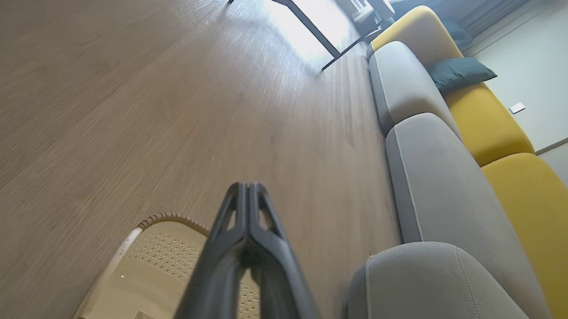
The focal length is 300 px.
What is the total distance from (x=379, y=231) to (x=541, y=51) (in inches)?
89.51

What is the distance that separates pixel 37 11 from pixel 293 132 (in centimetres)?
80.0

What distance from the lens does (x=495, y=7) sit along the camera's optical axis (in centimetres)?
287.1

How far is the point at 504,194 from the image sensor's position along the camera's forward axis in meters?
1.669

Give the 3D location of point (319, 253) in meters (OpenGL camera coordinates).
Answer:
(0.099, -0.267, -0.877)

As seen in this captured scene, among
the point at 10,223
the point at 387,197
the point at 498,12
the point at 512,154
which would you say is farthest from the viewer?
the point at 498,12

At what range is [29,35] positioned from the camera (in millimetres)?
535

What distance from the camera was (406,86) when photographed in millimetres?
1947

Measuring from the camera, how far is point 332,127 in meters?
1.394

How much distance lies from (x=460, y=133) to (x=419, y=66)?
0.592 meters

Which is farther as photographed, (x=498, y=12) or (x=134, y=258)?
(x=498, y=12)

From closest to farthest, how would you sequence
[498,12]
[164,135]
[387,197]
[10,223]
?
[10,223] → [164,135] → [387,197] → [498,12]

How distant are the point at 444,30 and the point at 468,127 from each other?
0.868m

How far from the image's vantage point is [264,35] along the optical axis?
135.0 cm

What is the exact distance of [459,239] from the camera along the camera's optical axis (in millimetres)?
1105

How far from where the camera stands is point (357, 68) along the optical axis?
2.279 m

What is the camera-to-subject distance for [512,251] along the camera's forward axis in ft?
3.710

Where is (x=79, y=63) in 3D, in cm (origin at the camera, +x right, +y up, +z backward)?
(-43.4, 20.5, -59.0)

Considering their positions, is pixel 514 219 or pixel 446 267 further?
pixel 514 219

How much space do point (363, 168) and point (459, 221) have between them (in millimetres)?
428

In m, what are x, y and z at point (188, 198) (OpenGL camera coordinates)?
(-0.208, -0.084, -0.634)

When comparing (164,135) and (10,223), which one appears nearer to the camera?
(10,223)

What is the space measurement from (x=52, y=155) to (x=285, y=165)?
0.640 metres
